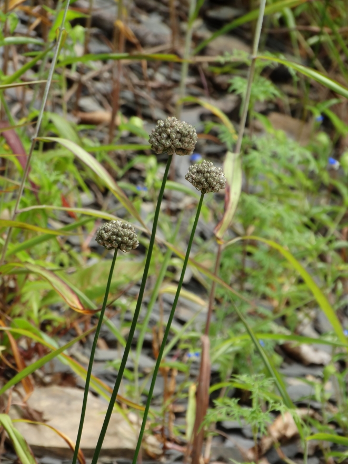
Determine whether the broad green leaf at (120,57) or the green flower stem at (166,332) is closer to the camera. green flower stem
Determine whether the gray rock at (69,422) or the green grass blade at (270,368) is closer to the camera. green grass blade
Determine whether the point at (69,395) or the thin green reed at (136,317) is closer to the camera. thin green reed at (136,317)
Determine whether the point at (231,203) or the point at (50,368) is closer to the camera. point at (231,203)
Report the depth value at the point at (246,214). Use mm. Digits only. 1113
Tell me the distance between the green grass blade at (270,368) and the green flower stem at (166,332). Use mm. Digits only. 210
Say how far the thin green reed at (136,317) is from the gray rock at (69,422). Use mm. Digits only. 360
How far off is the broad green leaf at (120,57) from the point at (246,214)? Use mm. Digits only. 345
